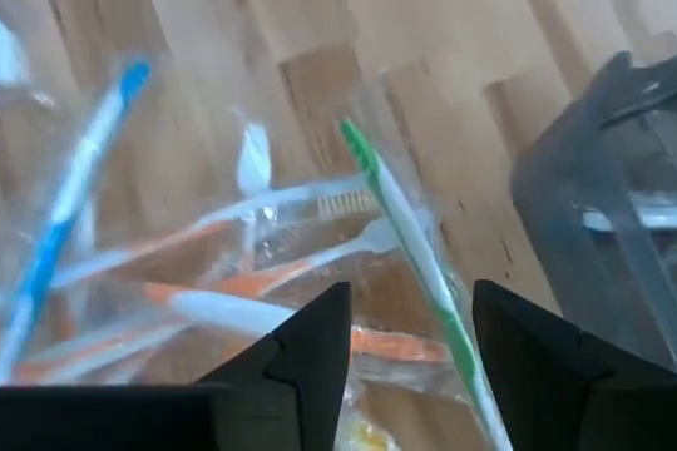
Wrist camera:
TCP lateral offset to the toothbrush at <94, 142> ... 124mm to the left.
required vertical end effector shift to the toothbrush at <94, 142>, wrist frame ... 30mm up.
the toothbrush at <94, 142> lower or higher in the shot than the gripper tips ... Higher.
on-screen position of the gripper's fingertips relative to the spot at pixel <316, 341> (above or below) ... Above.
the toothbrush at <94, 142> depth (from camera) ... 160mm.
